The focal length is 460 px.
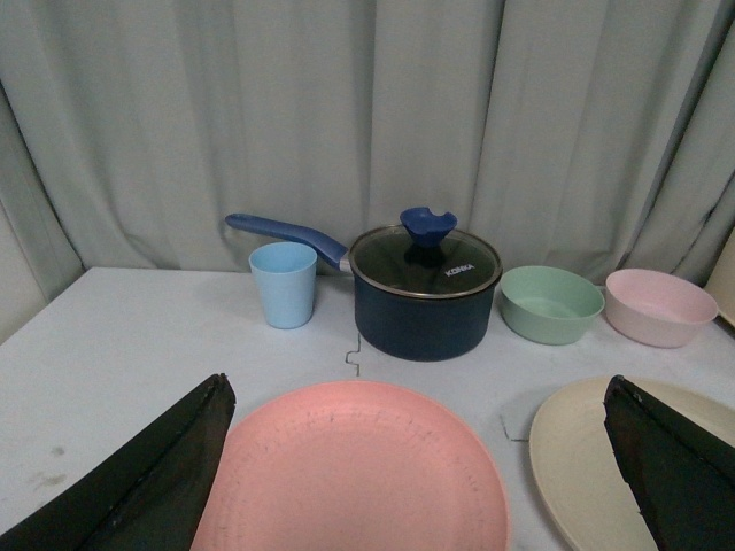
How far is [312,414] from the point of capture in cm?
41.6

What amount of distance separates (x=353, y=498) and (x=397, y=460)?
51 mm

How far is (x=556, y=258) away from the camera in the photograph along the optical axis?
62.4cm

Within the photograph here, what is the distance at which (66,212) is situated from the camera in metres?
0.60

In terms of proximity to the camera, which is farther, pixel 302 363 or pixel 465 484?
pixel 302 363

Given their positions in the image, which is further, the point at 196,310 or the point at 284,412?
the point at 196,310

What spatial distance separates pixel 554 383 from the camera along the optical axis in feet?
1.57

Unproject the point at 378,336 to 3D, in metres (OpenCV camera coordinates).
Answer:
(0.013, 0.061, 0.511)

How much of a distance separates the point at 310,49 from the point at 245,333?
1.056 ft

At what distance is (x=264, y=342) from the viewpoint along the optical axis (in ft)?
1.74

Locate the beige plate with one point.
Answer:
[580, 459]

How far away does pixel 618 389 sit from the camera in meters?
0.10

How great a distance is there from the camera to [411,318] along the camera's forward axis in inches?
18.52

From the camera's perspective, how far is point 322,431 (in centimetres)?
41.1

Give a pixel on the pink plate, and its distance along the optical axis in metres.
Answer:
(356, 476), 0.372 metres

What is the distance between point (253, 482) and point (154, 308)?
0.31 m

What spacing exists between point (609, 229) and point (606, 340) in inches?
5.88

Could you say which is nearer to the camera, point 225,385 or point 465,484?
point 225,385

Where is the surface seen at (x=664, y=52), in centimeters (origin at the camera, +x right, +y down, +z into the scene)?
(30.9, -23.9, 47.1)
